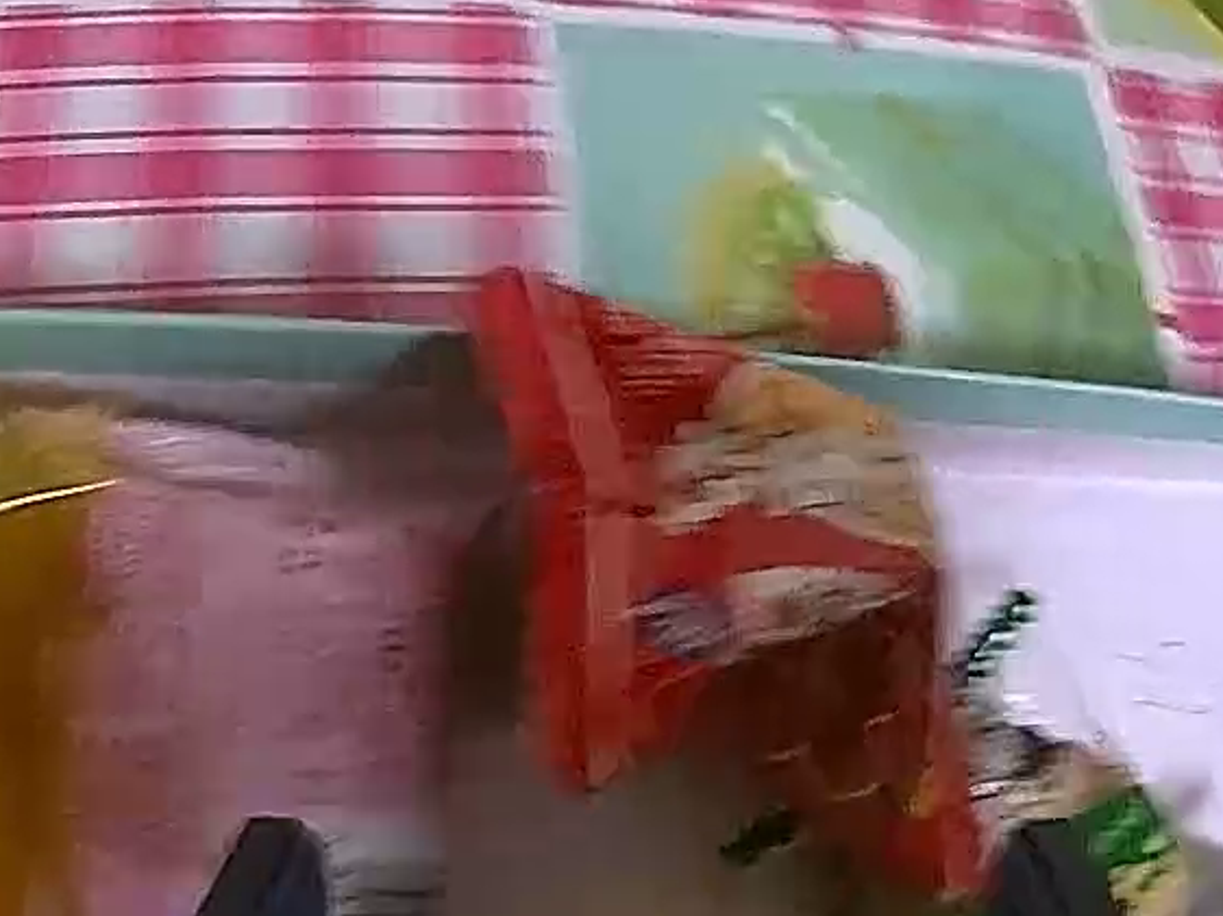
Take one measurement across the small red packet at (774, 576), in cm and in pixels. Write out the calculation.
True size ~ 4.6 cm
Edge pixels: (528, 614), (937, 552)
Apparent size = sqrt((937 - 528)**2 + (614 - 552)**2) = 414 px
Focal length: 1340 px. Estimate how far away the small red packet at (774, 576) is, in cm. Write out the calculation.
Distance = focal length * true size / apparent size = 1340 * 4.6 / 414 = 14.9 cm
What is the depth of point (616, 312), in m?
0.166
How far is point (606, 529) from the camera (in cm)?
14.9
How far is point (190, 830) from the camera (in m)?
0.136
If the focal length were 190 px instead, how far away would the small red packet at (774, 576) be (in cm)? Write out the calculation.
Distance = focal length * true size / apparent size = 190 * 4.6 / 414 = 2.1 cm
